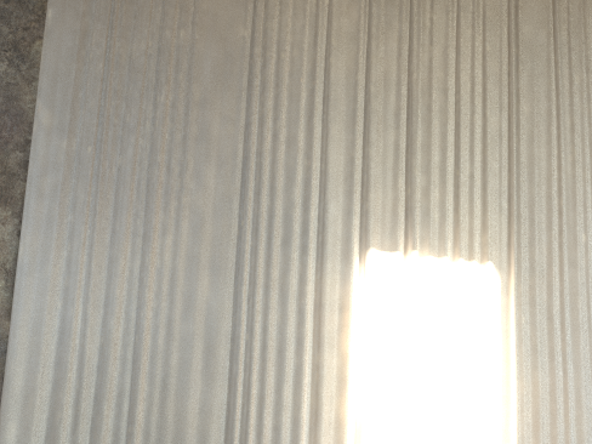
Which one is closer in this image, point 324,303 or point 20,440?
point 20,440

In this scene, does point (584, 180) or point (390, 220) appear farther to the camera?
point (584, 180)

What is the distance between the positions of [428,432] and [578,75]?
17.6ft

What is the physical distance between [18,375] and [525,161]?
7.05 meters

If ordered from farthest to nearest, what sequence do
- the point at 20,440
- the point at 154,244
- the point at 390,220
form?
the point at 390,220 → the point at 154,244 → the point at 20,440

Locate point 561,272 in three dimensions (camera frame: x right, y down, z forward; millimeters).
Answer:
(3409, 660, 13877)

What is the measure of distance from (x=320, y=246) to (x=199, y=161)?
5.93 ft

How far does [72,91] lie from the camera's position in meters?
12.8

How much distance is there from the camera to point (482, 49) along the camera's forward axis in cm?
1451

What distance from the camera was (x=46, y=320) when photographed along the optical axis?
11931mm

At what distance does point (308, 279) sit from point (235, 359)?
1.35 metres

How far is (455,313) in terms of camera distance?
13359 millimetres

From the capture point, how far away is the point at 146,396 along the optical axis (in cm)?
1206

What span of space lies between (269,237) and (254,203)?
0.47 meters

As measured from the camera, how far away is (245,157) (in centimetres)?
1321

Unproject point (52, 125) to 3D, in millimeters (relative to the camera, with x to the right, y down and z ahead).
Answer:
(-2885, -1137, 12633)

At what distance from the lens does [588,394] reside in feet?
44.3

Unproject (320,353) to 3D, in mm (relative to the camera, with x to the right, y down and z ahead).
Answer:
(296, 1577, 12688)

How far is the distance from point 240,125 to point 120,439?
13.5 ft

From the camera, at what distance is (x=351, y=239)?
43.3 ft

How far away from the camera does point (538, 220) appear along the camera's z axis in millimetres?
13983

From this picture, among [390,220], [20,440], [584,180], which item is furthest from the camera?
[584,180]
